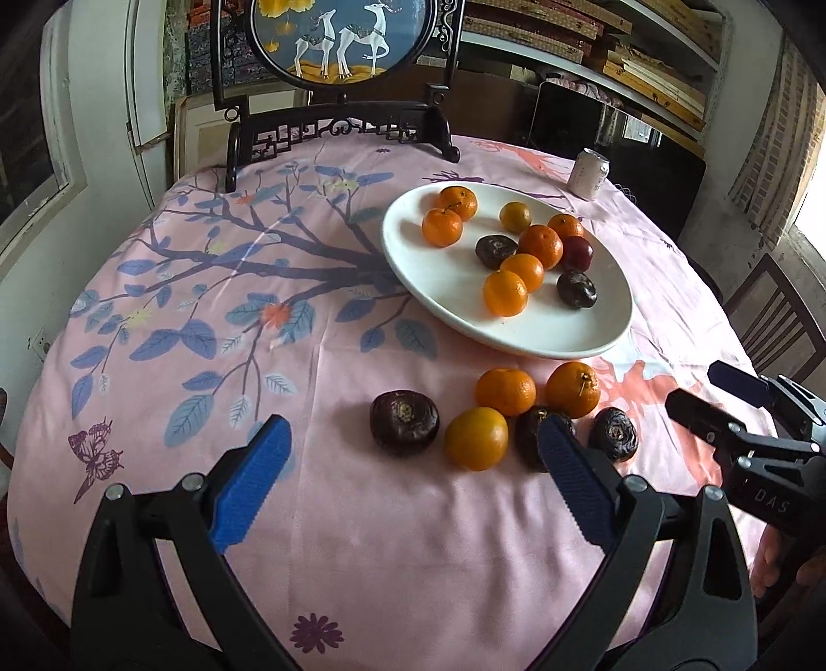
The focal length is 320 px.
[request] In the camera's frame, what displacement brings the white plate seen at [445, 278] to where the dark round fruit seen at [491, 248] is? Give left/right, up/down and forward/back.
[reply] Right: 4.4 centimetres, up: 3.1 centimetres, forward: 0.9 centimetres
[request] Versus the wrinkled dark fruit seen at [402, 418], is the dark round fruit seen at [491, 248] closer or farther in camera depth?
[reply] Farther
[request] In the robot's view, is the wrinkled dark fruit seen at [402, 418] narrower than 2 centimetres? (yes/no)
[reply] No
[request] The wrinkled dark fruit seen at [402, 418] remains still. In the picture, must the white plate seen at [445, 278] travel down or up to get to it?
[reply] Down
